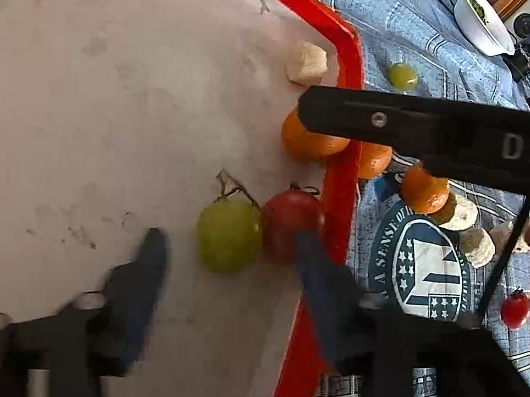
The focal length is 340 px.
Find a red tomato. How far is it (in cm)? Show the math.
Position in the image: (291, 211)
Endpoints: (264, 251), (311, 193)
Apparent size = √((311 - 264)² + (251 - 193)²) = 75 px
True size ≈ 3.1 cm
Depth = focal length · true size / apparent size = 340 · 3.1 / 75 = 14.1 cm
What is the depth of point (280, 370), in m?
0.12
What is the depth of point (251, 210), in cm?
12.7
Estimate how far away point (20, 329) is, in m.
0.06
